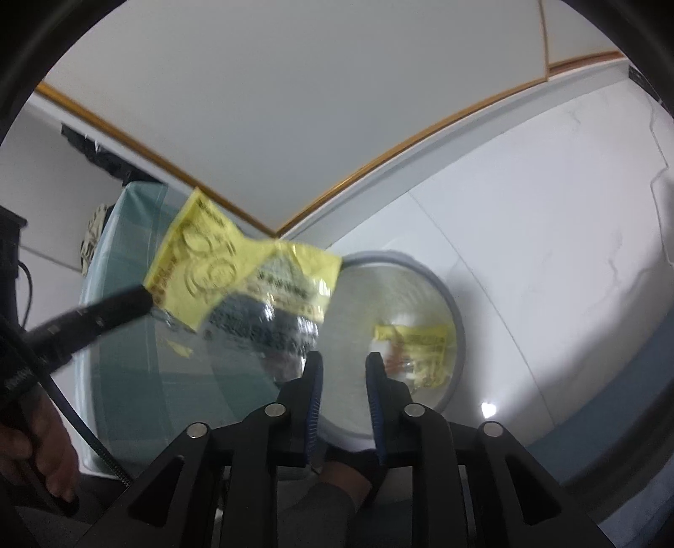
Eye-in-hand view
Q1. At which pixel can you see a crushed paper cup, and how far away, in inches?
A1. There isn't a crushed paper cup in this view.

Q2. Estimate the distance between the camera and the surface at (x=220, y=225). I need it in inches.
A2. Relative to the camera, the surface at (x=220, y=225) sits at a depth of 5.5 inches.

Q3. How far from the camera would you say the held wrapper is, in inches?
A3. The depth of the held wrapper is 5.7 inches.

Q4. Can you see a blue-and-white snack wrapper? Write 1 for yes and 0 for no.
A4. 0

